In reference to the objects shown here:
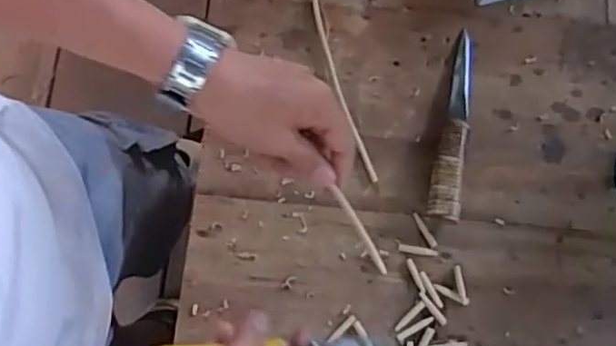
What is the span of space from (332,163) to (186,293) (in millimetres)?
196

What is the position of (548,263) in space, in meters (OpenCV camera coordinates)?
(0.211, 0.080, 0.548)

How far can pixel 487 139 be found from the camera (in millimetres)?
579

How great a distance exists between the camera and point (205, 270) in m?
0.566

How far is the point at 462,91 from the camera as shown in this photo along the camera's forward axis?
23.12 inches

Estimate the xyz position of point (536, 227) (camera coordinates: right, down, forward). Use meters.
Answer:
(0.203, 0.048, 0.556)

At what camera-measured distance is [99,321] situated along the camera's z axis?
19.92 inches

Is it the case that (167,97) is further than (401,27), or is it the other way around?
(401,27)

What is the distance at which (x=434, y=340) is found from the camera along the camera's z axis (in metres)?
0.539

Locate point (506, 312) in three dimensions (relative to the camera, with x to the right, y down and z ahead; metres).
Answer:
(0.171, 0.121, 0.541)

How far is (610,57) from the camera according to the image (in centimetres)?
58.5

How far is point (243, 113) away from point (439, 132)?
0.229 m

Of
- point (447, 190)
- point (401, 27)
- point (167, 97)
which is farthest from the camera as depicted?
point (401, 27)

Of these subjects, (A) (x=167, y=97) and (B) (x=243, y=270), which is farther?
(B) (x=243, y=270)

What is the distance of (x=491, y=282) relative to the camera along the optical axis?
1.798 feet

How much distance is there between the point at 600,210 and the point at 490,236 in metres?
0.100

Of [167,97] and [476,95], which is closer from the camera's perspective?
[167,97]

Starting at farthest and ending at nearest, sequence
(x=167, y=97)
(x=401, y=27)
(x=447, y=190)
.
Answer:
1. (x=401, y=27)
2. (x=447, y=190)
3. (x=167, y=97)

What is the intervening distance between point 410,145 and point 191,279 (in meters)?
0.228

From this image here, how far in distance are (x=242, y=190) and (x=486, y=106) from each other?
239 mm

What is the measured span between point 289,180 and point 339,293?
0.363ft

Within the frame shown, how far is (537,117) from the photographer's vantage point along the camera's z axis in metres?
0.579

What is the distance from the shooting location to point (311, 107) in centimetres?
41.5
